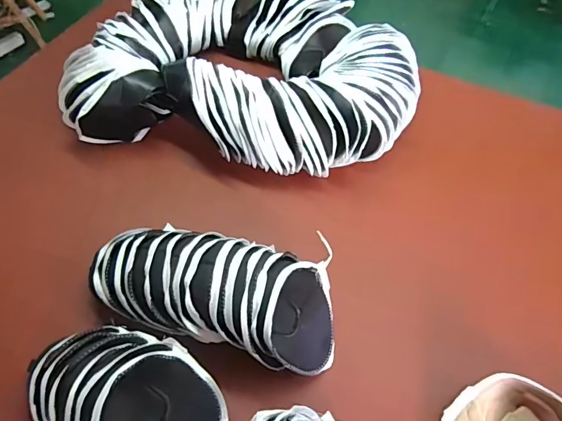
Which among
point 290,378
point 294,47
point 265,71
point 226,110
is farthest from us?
point 265,71

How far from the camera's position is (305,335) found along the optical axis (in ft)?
2.383

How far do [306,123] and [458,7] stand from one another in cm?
217.6

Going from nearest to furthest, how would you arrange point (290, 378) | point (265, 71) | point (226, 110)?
1. point (290, 378)
2. point (226, 110)
3. point (265, 71)

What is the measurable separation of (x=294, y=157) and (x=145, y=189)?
1.244 ft

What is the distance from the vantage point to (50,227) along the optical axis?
95.4 centimetres

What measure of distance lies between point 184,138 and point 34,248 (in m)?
0.403

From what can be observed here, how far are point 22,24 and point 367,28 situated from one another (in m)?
1.584

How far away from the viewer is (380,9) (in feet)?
8.349

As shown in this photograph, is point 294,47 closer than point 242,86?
No

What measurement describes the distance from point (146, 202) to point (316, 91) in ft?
1.550

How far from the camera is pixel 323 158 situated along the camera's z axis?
876 millimetres

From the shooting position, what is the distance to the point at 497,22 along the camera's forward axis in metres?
2.396

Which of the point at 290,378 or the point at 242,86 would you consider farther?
the point at 242,86

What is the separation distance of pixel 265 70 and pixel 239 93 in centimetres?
35.9

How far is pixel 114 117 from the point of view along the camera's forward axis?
2.904ft

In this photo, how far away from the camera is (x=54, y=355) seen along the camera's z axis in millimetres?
639

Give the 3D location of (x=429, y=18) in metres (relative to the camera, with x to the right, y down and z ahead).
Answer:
(0.884, -1.153, 2.556)

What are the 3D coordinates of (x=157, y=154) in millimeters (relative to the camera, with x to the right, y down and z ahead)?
(-291, -134, 988)

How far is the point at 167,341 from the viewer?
0.657m

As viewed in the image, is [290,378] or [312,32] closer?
[290,378]

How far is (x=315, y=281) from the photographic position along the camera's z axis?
2.423ft

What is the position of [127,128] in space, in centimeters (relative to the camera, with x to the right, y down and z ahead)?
(-34.0, -18.1, 92.0)
